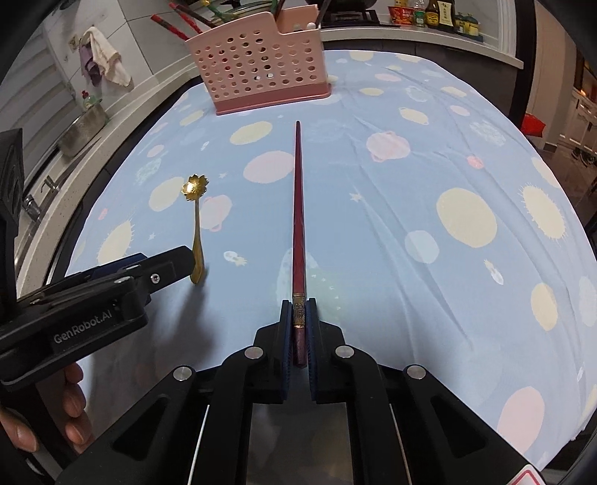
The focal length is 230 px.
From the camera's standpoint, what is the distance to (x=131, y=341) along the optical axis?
0.446ft

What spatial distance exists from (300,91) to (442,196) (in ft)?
0.790

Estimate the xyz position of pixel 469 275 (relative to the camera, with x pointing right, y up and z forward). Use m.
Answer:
(0.105, -0.015, 0.114)

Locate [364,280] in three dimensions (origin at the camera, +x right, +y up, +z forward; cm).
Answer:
(3.7, -1.7, 12.9)

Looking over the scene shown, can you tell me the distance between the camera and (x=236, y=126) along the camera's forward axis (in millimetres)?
268

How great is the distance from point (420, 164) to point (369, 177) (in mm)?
50

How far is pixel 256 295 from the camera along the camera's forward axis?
0.138 meters

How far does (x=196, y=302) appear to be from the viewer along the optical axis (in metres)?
0.144

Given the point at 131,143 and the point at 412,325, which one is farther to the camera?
the point at 131,143

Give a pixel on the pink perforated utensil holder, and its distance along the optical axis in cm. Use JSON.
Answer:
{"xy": [261, 63], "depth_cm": 22.9}

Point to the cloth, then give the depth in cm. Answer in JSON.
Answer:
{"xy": [428, 238], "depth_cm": 13.3}

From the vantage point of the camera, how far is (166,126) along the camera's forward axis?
354mm

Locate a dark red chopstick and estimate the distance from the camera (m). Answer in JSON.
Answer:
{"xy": [297, 208], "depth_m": 0.162}

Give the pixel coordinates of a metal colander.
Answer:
[84,126]

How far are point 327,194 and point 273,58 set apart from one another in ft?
0.727

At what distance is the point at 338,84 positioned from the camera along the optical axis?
0.286 meters

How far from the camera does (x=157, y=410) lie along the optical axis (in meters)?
0.046

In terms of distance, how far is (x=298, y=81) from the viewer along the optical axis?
0.255m

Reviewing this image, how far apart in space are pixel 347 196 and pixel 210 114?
310mm

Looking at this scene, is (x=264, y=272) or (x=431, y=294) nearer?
(x=431, y=294)

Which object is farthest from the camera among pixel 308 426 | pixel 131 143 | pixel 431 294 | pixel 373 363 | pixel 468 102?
pixel 131 143
